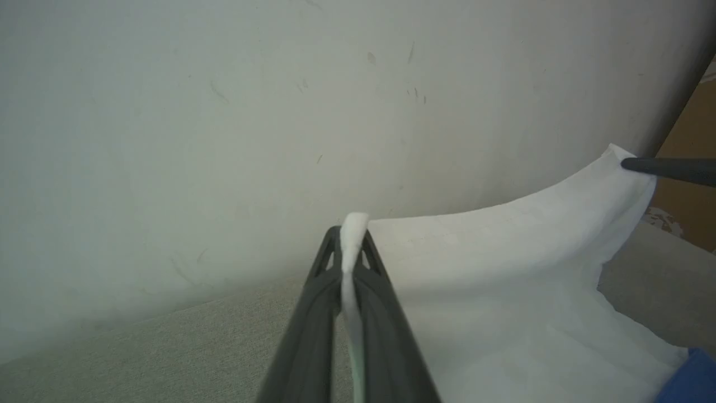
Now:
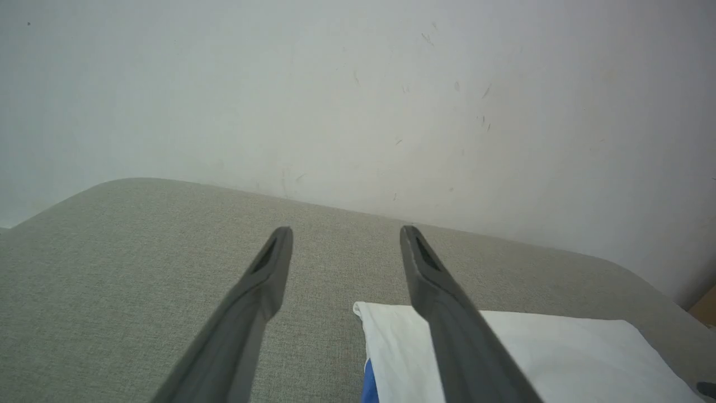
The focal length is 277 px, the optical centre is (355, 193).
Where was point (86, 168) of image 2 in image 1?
out of view
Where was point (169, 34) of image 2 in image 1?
out of view
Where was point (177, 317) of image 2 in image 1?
out of view
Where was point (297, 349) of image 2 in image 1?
out of view
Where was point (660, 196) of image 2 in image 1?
[622, 122]
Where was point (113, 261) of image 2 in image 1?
out of view
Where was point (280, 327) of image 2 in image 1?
out of view
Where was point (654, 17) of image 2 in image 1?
out of view
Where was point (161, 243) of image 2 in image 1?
out of view
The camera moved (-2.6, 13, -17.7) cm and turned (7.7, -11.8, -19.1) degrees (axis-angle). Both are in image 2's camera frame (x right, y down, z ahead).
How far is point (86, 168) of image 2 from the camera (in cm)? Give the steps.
Same point in image 1: out of view, so can't triangulate
Depth ≈ 57.9 cm
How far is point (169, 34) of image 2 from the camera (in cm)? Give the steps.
Same point in image 1: out of view, so can't triangulate
Depth ≈ 47.5 cm
